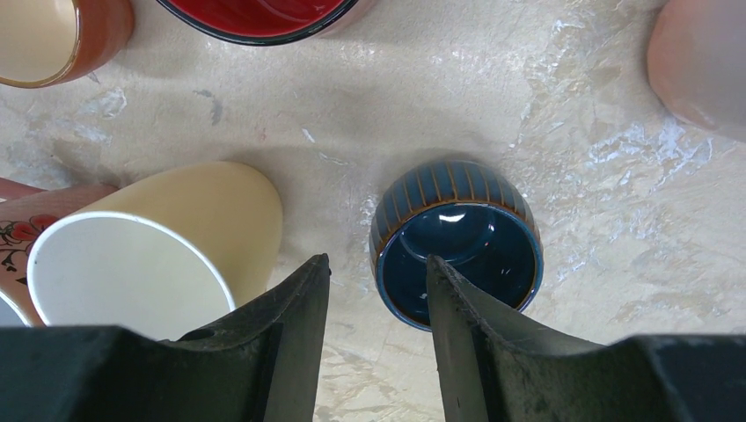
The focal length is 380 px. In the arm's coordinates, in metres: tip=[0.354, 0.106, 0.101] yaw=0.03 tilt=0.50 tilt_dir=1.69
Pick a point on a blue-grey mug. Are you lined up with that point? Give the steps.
Blue-grey mug: at (451, 229)
Where the gripper would land: (378, 254)
Gap right in the picture ≈ 0.041 m
Gap up in the picture ≈ -0.007 m (as if seen from straight overhead; perspective puts the point's pixel above the landing spot)
Picture right, in the arm's axes = (cos(yaw), sin(yaw)) = (cos(0.03), sin(0.03)) = (1.000, 0.030)
Picture up, in the arm's axes = (-sin(yaw), cos(yaw)) = (-0.030, 1.000)
Move = gap right × picture right + gap up × picture up = 0.041 × (1.000, 0.030) + (-0.007) × (-0.030, 1.000) = (0.041, -0.006) m
Target = tip + move = (0.354, 0.106) + (0.041, -0.006) = (0.395, 0.100) m
Distance to move = √(0.041² + (-0.006)²) = 0.041 m
Lined up (within 0.02 m)? 0.041 ≥ 0.02, so no
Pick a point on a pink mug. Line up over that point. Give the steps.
Pink mug: at (34, 207)
Where the gripper would land: (378, 254)
Gap right in the picture ≈ -0.166 m
Gap up in the picture ≈ 0.019 m
Picture right, in the arm's axes = (cos(yaw), sin(yaw)) = (cos(0.03), sin(0.03)) = (1.000, 0.030)
Picture up, in the arm's axes = (-sin(yaw), cos(yaw)) = (-0.030, 1.000)
Move = gap right × picture right + gap up × picture up = -0.166 × (1.000, 0.030) + 0.019 × (-0.030, 1.000) = (-0.167, 0.014) m
Target = tip + move = (0.354, 0.106) + (-0.167, 0.014) = (0.187, 0.120) m
Distance to move = √((-0.167)² + 0.014²) = 0.168 m
Lined up already (within 0.02 m)? 0.168 ≥ 0.02, so no
